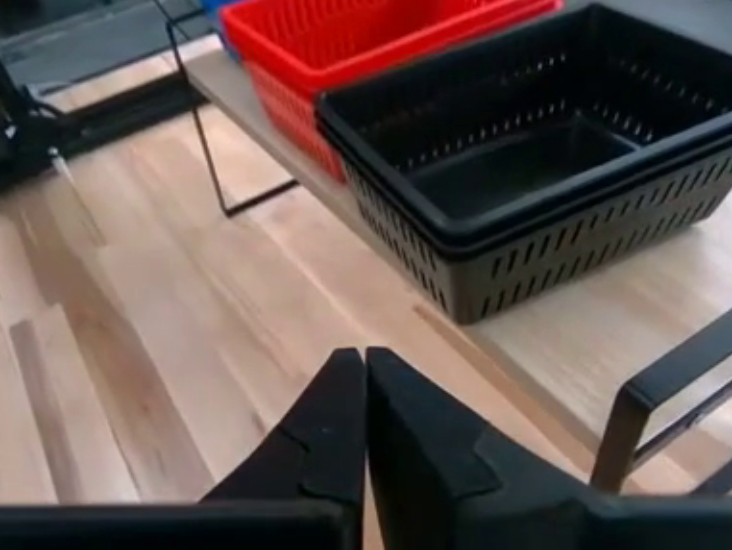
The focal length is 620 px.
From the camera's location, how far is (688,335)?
242mm

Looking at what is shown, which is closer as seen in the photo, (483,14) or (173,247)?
(483,14)

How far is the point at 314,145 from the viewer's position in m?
0.329

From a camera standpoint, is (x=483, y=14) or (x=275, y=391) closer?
(x=483, y=14)

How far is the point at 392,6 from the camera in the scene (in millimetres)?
390

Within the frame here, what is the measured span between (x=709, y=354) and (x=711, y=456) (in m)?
0.205

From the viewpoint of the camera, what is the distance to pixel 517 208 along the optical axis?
0.203 m

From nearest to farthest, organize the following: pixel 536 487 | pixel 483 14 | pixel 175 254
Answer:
pixel 536 487
pixel 483 14
pixel 175 254

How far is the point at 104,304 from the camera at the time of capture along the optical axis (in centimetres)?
49.9

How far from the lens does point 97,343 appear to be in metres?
0.467

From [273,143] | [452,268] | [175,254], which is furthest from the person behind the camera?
[175,254]

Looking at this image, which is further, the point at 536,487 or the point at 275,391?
the point at 275,391

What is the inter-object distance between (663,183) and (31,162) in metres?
0.633

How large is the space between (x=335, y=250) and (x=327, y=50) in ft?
0.600

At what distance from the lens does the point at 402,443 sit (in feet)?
0.255

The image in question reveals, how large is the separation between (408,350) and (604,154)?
7.41 inches

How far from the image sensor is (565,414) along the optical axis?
225 millimetres

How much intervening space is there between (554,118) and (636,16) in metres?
0.059

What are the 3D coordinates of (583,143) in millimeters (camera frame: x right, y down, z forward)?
(107, -66, 322)

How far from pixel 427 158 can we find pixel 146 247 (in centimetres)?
33.4

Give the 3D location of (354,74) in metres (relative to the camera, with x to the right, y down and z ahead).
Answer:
(-0.006, -0.089, 0.275)

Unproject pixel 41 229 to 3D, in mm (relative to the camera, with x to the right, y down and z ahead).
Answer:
(-318, -44, 582)

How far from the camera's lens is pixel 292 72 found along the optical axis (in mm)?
285
